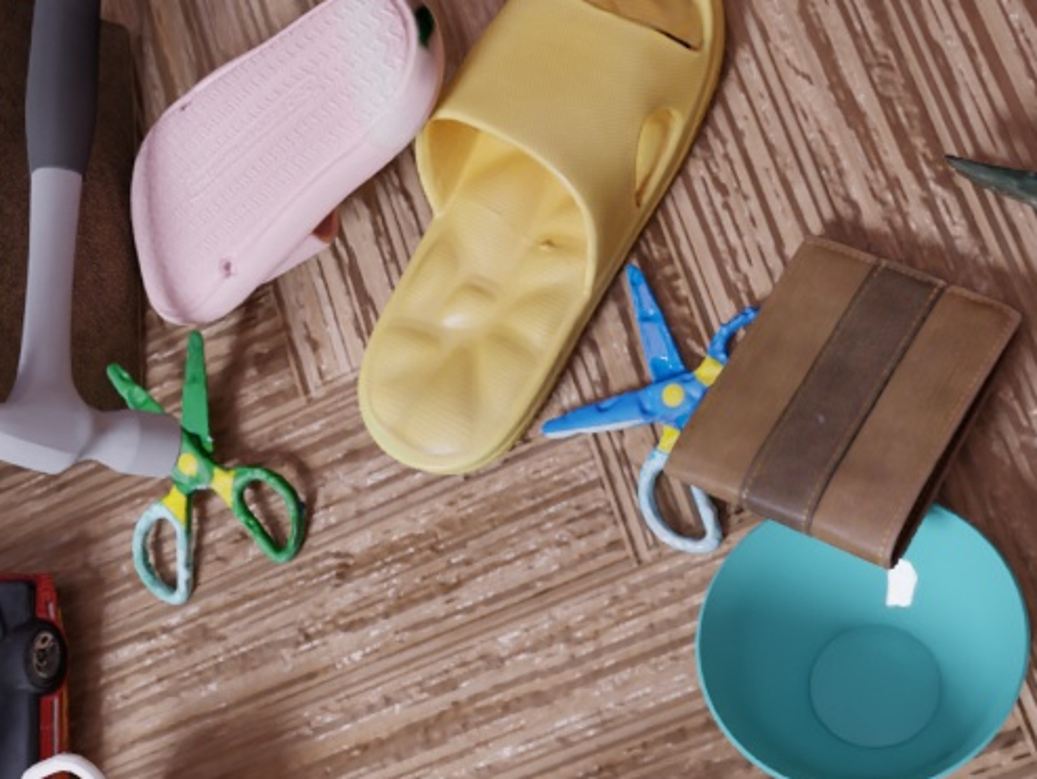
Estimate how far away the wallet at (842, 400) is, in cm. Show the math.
Edge pixels: (901, 264), (769, 521)
Actual size across the view ≈ 11.2 cm
Apparent size = sqrt((901 - 769)^2 + (521 - 264)^2) = 289 px
Focal length ≈ 1930 px
Distance from the camera = focal length * actual size / apparent size = 1930 * 11.2 / 289 = 74.8 cm
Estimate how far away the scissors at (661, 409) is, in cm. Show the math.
Edge pixels: (752, 307), (664, 544)
Actual size across the view ≈ 10.5 cm
Apparent size = sqrt((752 - 664)^2 + (544 - 307)^2) = 253 px
Distance from the camera = focal length * actual size / apparent size = 1930 * 10.5 / 253 = 80.1 cm
